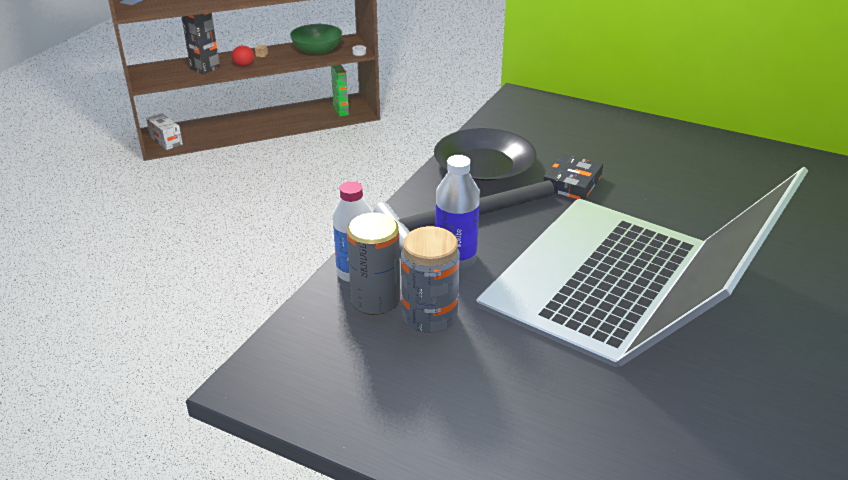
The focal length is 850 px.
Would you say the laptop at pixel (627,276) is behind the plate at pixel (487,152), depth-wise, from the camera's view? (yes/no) no
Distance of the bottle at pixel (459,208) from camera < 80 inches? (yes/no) yes
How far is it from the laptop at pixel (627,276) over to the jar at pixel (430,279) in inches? 12
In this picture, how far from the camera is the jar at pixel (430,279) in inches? 40
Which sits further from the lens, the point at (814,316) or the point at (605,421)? point at (814,316)
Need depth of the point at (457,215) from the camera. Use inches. 45
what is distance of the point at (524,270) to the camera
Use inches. 46
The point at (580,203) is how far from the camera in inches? 51
